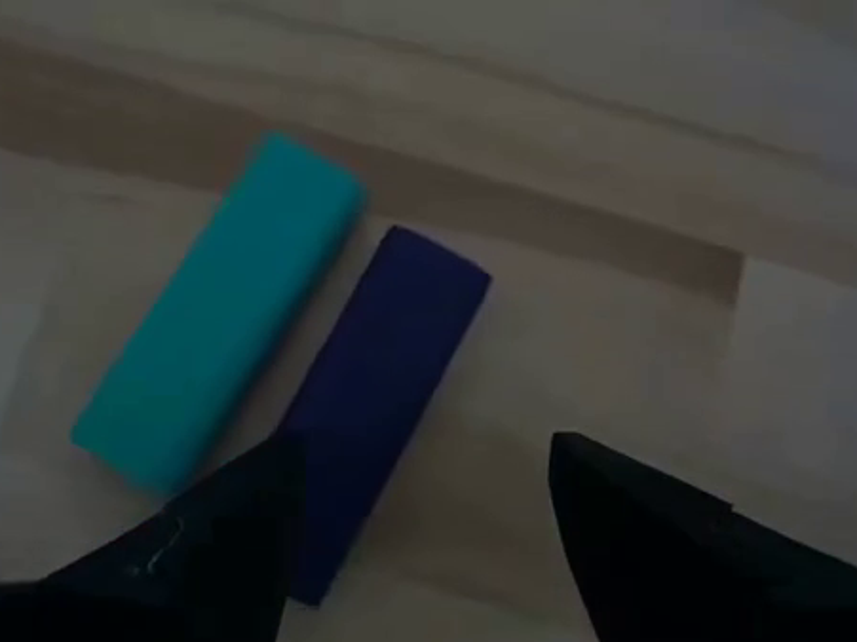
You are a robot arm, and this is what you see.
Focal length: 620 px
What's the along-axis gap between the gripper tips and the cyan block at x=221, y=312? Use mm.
22 millimeters
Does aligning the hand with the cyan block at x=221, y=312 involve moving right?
no
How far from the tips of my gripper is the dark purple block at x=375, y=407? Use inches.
0.6 inches
